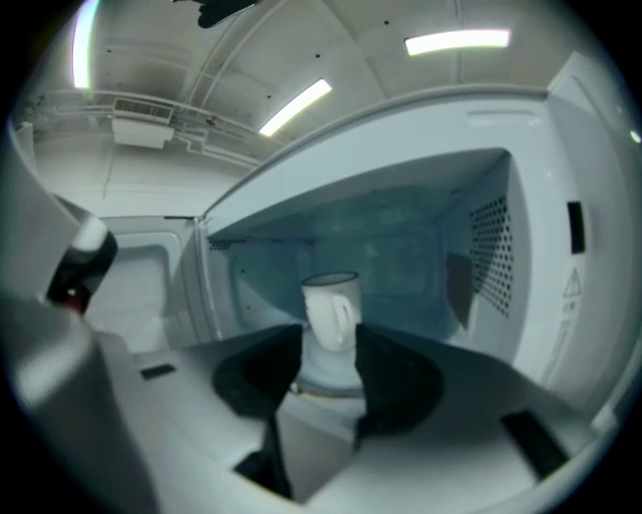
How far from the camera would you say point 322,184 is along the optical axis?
0.076 meters

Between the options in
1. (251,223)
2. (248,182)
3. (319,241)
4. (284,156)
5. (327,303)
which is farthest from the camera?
(319,241)

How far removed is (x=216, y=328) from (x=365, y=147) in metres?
0.256

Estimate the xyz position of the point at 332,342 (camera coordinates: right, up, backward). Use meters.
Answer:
(0.010, -0.109, -0.167)

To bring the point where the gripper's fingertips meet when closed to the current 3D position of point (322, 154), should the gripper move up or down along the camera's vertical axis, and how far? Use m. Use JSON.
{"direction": "up", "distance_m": 0.107}

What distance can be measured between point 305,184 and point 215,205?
13.2 centimetres

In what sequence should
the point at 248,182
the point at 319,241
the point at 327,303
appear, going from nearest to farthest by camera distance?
the point at 248,182 < the point at 327,303 < the point at 319,241

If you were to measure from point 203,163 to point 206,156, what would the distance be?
0.190m

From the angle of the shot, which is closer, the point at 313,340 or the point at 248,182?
the point at 248,182

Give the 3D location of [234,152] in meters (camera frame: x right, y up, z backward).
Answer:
(-1.711, 1.930, -2.311)

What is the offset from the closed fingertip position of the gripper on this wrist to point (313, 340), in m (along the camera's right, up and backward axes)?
(-0.009, -0.080, -0.104)

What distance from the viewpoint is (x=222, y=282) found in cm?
18.9

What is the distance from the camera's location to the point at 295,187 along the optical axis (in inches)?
3.38

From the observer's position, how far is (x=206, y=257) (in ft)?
0.561

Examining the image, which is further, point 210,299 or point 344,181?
point 210,299

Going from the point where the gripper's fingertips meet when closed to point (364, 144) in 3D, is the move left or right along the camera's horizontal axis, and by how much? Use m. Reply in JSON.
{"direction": "right", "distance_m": 0.026}

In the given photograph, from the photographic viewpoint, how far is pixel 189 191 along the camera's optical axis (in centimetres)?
203.6

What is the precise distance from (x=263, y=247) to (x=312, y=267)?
0.156 meters

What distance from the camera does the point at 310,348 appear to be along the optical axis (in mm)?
191

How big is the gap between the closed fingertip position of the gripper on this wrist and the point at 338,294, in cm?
5.7

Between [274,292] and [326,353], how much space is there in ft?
0.527

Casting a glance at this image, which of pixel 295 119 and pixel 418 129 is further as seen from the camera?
pixel 295 119

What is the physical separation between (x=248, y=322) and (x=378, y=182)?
0.267 metres

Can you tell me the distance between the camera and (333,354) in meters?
0.169

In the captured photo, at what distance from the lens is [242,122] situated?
2.341m

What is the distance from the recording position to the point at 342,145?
0.067m

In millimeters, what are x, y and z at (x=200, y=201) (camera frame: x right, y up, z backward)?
(-2227, 937, -2189)
